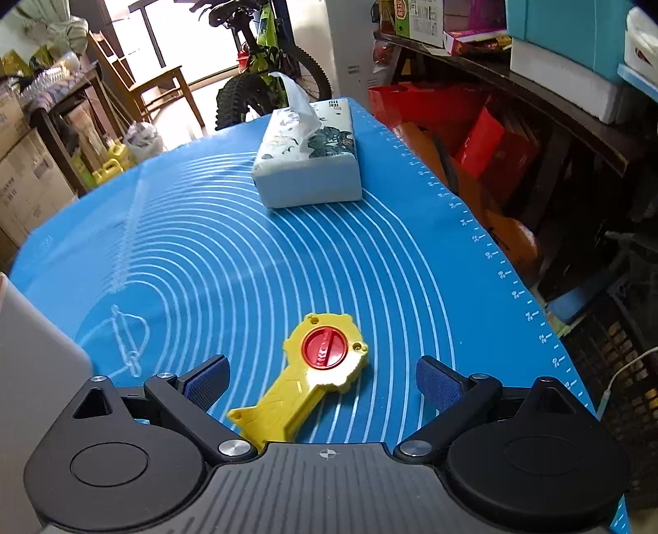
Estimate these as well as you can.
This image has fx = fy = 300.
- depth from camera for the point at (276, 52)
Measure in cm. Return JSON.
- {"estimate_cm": 68.2}
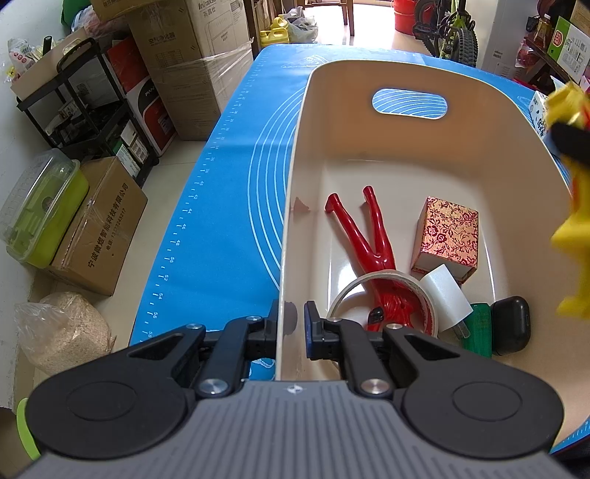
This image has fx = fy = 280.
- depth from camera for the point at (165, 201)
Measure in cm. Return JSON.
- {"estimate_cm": 87.7}
